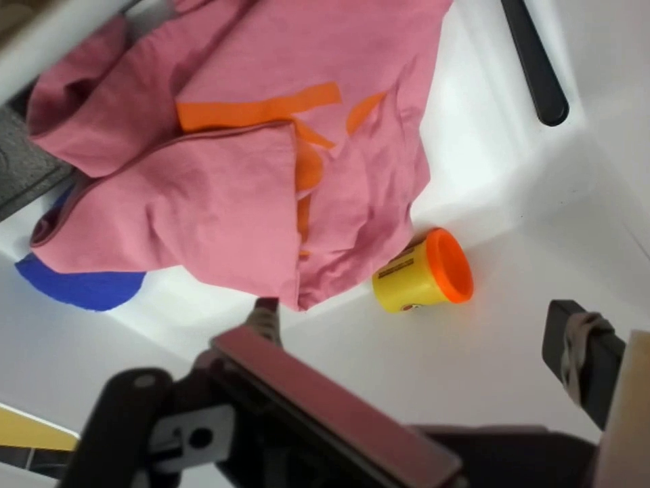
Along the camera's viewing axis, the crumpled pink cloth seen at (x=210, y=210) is 28 cm out.
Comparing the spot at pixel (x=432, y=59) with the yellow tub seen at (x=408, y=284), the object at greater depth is the yellow tub seen at (x=408, y=284).
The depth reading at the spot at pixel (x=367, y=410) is 9 cm.
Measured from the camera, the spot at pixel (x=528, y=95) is 28 cm away.
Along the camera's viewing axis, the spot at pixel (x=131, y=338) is 39 cm out.
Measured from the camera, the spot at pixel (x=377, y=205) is 31 cm away.
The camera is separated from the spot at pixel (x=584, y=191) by 33 cm.
